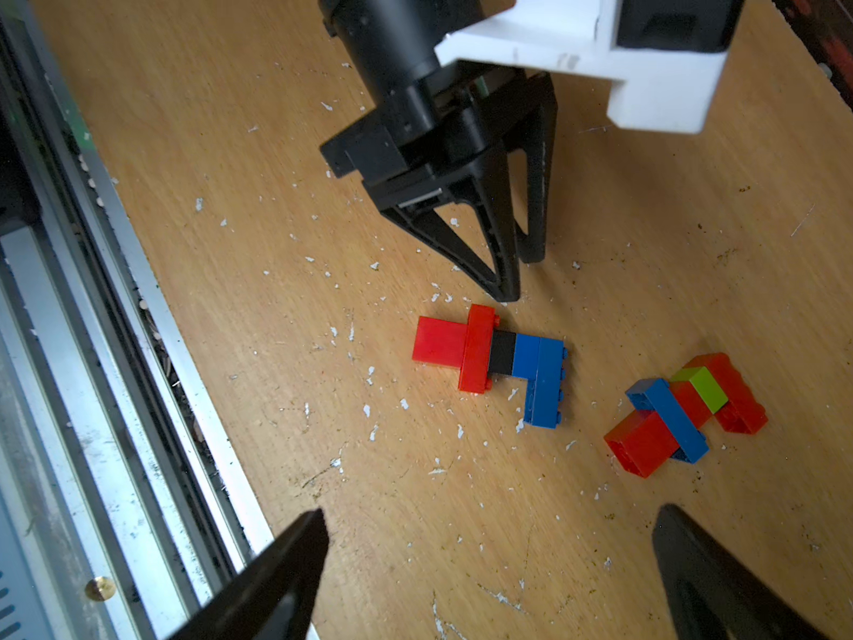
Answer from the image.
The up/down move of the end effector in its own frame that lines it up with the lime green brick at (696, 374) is 3.1 inches down.
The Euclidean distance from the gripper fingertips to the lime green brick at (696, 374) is 10.4 inches.
